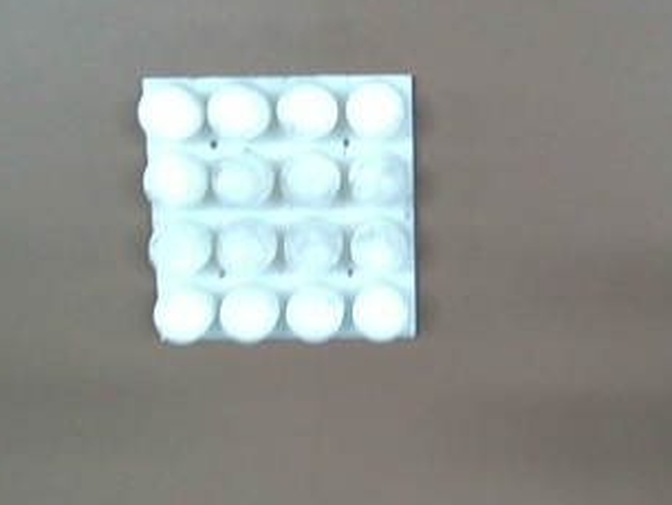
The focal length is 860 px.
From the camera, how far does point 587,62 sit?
0.397 m

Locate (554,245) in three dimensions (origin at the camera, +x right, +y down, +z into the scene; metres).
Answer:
(0.109, -0.003, 0.415)

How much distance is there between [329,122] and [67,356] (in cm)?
18.3

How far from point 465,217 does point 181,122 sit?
0.466 ft

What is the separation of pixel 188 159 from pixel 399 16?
0.120m

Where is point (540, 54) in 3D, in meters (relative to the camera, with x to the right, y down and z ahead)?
(0.098, -0.095, 0.399)

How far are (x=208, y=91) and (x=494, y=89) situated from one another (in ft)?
0.447

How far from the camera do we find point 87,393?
1.492 ft

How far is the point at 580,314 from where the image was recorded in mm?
419

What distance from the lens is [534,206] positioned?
41.2cm

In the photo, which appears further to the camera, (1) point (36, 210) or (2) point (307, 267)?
(1) point (36, 210)

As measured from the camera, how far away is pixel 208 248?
0.425 metres

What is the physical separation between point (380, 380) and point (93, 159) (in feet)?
0.586

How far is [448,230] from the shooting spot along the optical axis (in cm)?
42.0

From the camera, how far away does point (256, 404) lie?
44.7 cm

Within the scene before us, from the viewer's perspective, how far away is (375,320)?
0.421 metres

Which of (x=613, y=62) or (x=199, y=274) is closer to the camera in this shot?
(x=613, y=62)

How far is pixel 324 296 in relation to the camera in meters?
0.422

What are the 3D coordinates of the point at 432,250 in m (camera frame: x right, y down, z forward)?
(0.049, -0.001, 0.423)

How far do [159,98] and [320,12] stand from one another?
85 mm
